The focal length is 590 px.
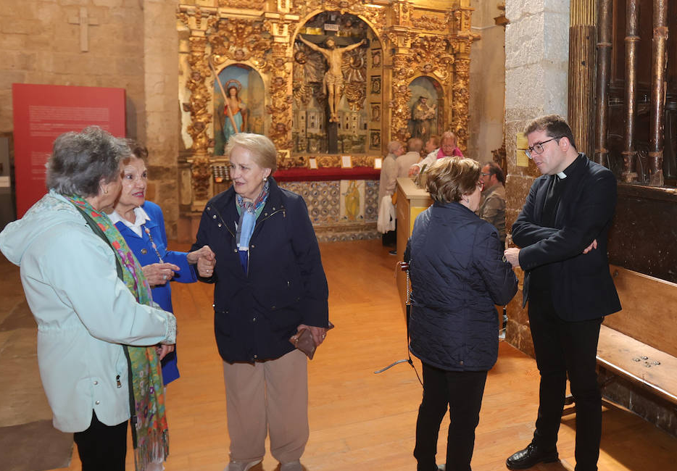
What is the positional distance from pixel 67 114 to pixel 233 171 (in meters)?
6.39

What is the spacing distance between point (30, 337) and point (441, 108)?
8.71 m

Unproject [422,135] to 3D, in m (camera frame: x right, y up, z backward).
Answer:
(1.65, 1.94, -11.55)

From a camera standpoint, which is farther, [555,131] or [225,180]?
[225,180]

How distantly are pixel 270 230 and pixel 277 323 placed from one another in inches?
17.2

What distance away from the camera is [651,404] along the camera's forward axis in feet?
11.5

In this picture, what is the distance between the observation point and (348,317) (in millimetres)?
5725

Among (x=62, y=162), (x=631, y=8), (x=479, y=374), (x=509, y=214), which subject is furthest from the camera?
(x=509, y=214)

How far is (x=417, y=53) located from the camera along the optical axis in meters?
11.2

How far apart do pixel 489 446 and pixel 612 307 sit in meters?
1.13

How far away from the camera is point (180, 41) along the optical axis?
960 cm

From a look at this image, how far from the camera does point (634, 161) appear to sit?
4.02 metres

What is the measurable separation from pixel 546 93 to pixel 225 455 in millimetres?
3241

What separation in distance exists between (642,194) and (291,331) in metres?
2.42

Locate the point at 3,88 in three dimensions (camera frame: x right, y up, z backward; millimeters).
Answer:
(-5263, 2319, -9501)

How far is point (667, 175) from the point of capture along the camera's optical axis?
498 centimetres

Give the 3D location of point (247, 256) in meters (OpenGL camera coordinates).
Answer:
(-0.42, -0.10, -2.73)

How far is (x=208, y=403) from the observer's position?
3.88 meters

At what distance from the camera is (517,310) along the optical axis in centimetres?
492

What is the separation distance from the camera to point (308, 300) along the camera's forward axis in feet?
9.32

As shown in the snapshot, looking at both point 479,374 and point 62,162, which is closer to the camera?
point 62,162

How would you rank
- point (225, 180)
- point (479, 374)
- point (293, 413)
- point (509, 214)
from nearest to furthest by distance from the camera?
point (479, 374), point (293, 413), point (509, 214), point (225, 180)

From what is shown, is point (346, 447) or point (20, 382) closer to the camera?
point (346, 447)
